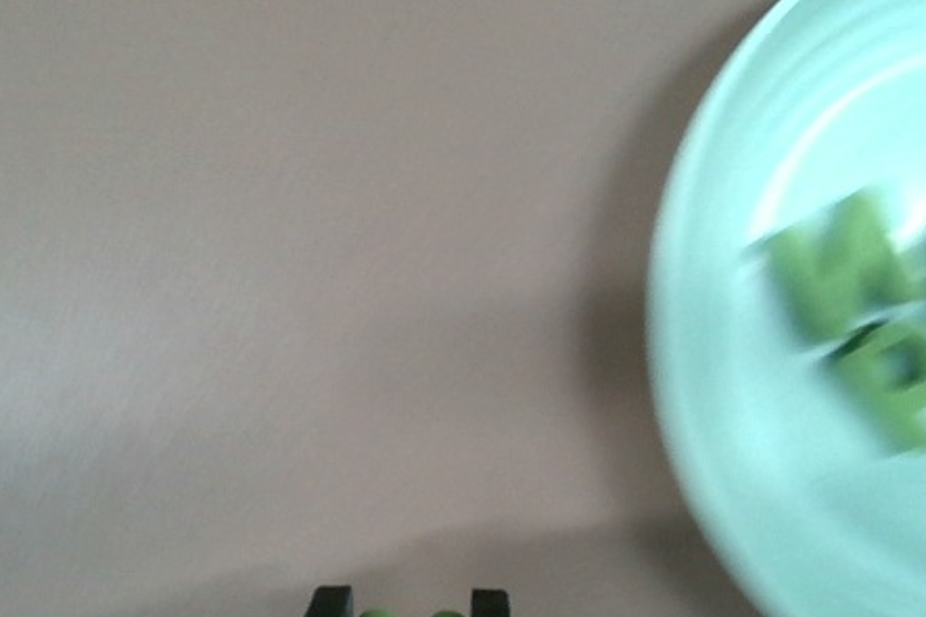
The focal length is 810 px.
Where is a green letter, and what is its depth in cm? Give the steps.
Pixel: (841, 272)
Edges: (788, 296), (888, 244)
Size in the image = √((888 − 788)² + (296 − 244)²) = 113 px
True size ≈ 2.6 cm
Distance from the camera = focal length × true size ÷ size in the image = 810 × 2.6 ÷ 113 = 18.6 cm
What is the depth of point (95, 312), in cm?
19.8
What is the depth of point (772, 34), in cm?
17.2
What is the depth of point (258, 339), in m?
0.20
